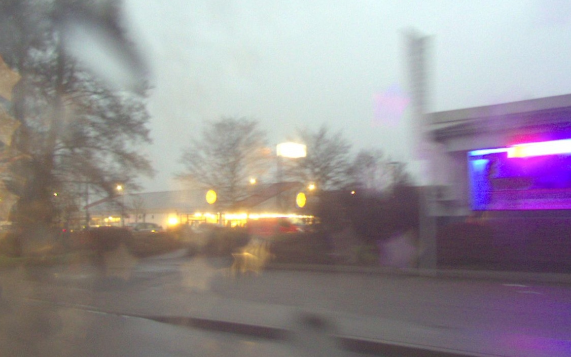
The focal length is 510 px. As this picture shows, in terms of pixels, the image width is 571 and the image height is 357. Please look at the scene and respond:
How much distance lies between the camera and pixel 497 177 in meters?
15.0

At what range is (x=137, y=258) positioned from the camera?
20612 millimetres

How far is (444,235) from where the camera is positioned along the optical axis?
13666 millimetres

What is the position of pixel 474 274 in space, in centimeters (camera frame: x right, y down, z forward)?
(449, 225, 1257)

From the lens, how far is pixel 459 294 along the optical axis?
34.1ft

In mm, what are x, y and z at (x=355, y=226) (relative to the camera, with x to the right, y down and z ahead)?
(2030, 1412, 15240)

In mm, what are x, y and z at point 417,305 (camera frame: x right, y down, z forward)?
(2407, 2270, 9506)

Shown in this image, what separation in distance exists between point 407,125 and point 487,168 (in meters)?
6.88

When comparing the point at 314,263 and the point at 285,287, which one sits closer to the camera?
the point at 285,287

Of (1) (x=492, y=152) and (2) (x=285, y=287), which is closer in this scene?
(2) (x=285, y=287)

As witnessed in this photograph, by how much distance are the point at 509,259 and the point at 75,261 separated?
14.8m

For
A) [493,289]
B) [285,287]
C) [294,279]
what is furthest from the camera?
[294,279]

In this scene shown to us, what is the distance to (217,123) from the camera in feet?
97.9

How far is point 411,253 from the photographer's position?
1370 centimetres

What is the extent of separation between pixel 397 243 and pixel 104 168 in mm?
13756

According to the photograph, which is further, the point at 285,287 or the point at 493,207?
the point at 493,207

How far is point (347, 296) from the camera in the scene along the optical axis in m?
10.6

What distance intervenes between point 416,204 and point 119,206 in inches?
621

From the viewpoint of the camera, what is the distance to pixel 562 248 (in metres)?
11.9

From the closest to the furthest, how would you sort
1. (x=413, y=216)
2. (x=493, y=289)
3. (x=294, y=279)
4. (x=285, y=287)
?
(x=493, y=289) < (x=285, y=287) < (x=294, y=279) < (x=413, y=216)

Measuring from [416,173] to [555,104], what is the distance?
153 inches

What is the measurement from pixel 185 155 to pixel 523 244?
18.9 meters

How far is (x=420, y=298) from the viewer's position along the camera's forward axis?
33.8 feet
